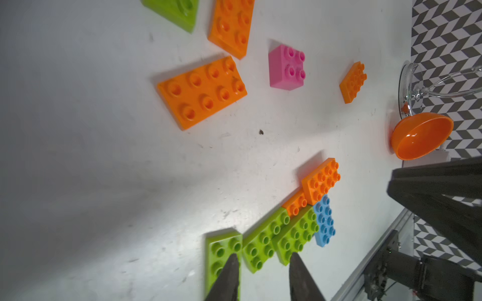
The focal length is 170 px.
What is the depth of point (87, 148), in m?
0.10
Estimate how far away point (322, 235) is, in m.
0.23
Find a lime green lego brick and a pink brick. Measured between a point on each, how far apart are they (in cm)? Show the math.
Lime green lego brick: at (258, 249), depth ~ 16.5 cm
Pink brick: at (287, 59), depth ~ 16.2 cm
Gap in the image plane ~ 17.5 cm
Depth gap = 16.5 - 16.2 = 0.3 cm
Straight-line distance = sqrt(gap in the image plane**2 + depth gap**2) = sqrt(17.5**2 + 0.3**2) = 17.5 cm
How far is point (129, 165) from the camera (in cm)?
11.0
